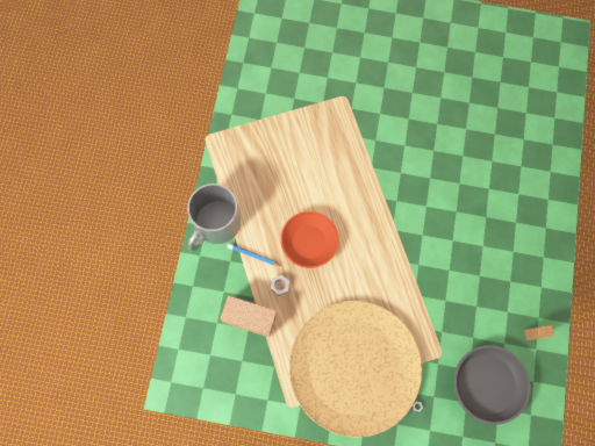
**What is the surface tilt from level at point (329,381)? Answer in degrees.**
0

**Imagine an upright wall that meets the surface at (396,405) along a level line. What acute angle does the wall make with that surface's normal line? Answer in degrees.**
22

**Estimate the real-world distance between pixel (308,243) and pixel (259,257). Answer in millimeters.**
95

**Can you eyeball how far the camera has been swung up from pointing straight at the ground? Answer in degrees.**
15

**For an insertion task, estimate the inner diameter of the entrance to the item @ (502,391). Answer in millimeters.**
125

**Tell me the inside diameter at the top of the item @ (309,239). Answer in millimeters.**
102

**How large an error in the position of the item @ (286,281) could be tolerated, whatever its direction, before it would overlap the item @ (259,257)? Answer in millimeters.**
18

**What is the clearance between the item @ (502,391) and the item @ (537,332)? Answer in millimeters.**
45

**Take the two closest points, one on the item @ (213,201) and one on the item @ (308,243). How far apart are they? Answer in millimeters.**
79

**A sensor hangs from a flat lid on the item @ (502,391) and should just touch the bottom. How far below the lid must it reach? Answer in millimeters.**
26

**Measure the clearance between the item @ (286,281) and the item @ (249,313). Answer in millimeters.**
33

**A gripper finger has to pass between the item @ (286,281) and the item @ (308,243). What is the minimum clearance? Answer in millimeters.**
30

